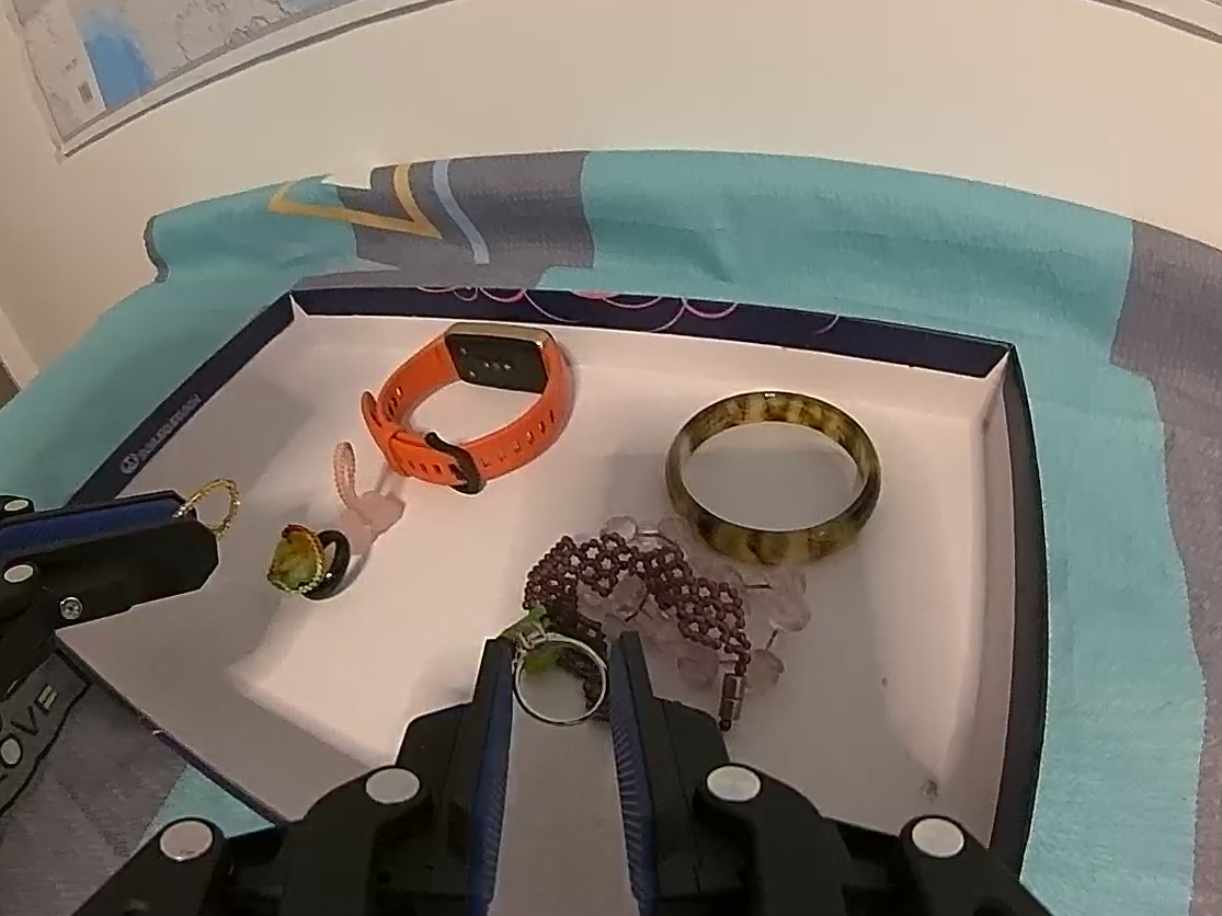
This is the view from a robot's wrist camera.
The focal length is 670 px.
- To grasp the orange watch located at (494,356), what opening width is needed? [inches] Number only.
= 2.7
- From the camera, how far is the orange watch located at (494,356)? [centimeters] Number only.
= 23.3
